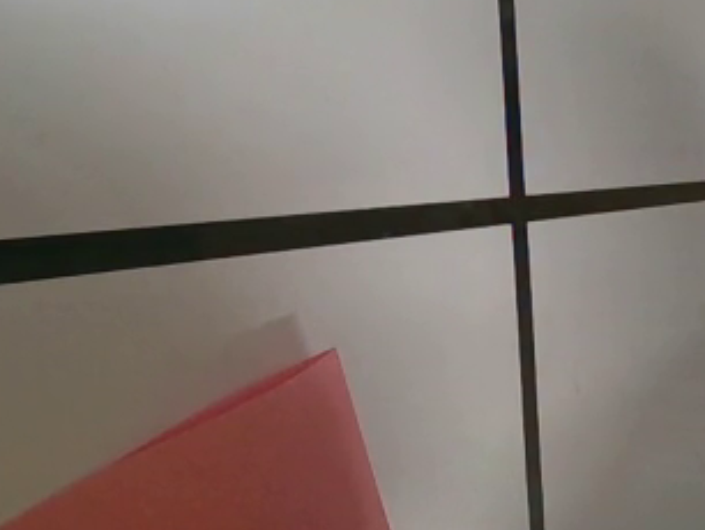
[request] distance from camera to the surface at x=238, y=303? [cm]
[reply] It's about 10.0 cm away.
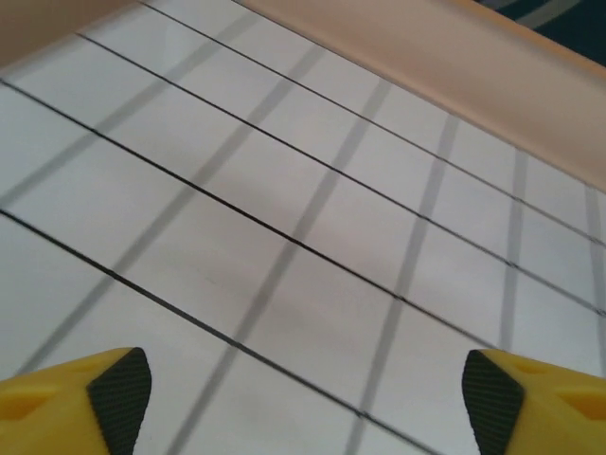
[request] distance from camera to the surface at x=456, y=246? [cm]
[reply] It's about 36.6 cm away.
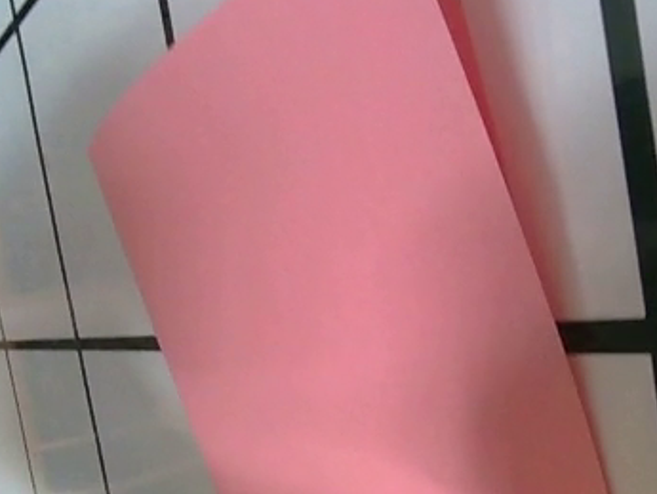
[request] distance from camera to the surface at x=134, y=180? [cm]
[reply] It's about 16.0 cm away.
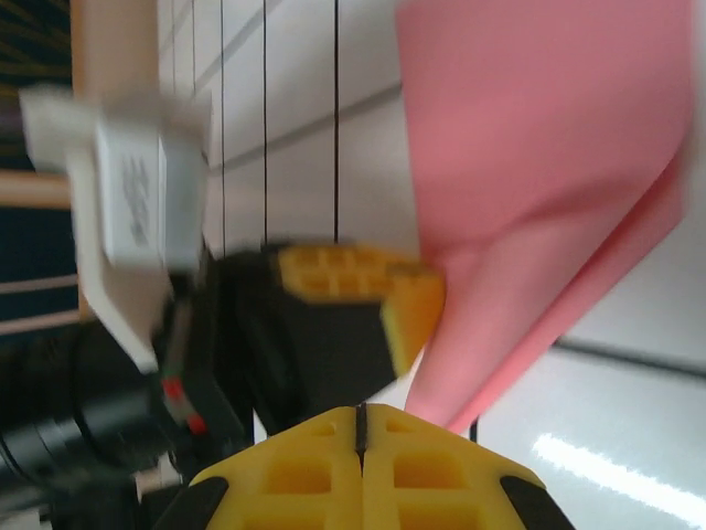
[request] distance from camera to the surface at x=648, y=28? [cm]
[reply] It's about 11.2 cm away.
